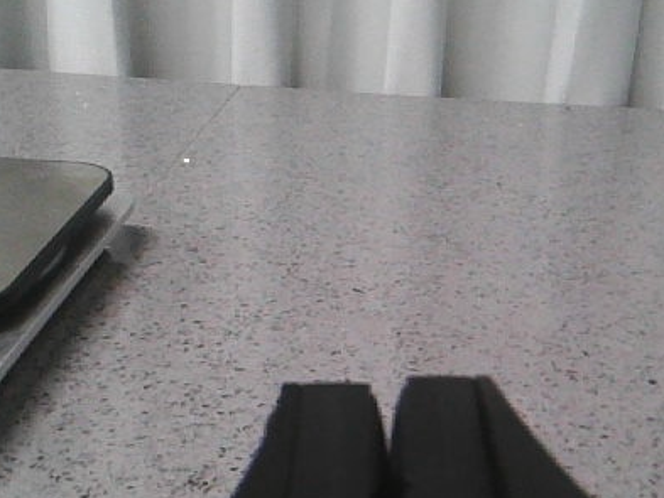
1. How far from the camera would you say point x=609, y=85 is? Answer in a sentence.
The distance from the camera to point x=609, y=85 is 0.694 m.
2. How far from the camera would you say point x=163, y=461 is? Answer in a sentence.
The distance from the camera to point x=163, y=461 is 0.265 m.
3. How far from the camera would you say point x=580, y=68 is? Answer in a sentence.
The distance from the camera to point x=580, y=68 is 0.687 m.
